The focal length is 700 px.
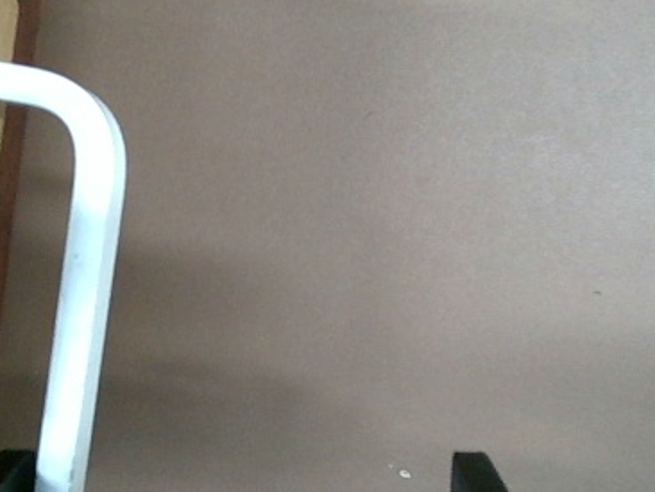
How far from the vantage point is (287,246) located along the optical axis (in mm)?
279

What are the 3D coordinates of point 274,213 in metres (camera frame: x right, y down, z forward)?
(-0.021, -0.013, 0.279)

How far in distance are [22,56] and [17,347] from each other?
160 mm

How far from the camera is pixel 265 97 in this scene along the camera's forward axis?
0.276 metres

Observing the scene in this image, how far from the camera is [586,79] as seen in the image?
0.274 metres

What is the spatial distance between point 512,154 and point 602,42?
0.056 meters

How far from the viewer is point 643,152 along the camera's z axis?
275 millimetres

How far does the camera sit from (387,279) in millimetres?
279

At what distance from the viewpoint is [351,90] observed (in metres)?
0.275

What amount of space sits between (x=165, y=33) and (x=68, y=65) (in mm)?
42

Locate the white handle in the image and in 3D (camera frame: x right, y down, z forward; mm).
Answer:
[81,308], at (-48, 12, 133)

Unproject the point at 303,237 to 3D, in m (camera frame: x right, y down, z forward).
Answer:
(-0.010, -0.004, 0.279)

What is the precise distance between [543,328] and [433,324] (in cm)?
4.3

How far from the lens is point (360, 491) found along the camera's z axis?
28.4cm

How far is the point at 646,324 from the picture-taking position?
278 millimetres
